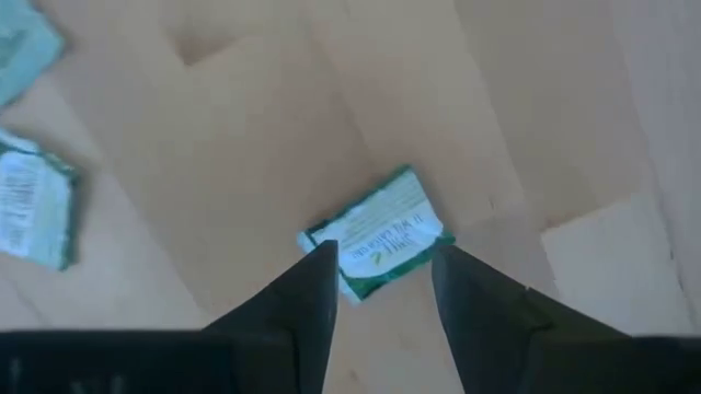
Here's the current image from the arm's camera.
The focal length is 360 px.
the packet @ column 377, row 232 to the spot at pixel column 433, row 211 straight line: 22 millimetres.
camera-to-packet @ column 377, row 232 distance: 134 millimetres.
viewer distance to the spot at pixel column 173, row 196: 138 millimetres.
the spot at pixel column 180, row 209 distance to camera: 139 millimetres.
the spot at pixel column 388, row 284 / the spot at pixel column 101, row 275 distance: 120 millimetres.
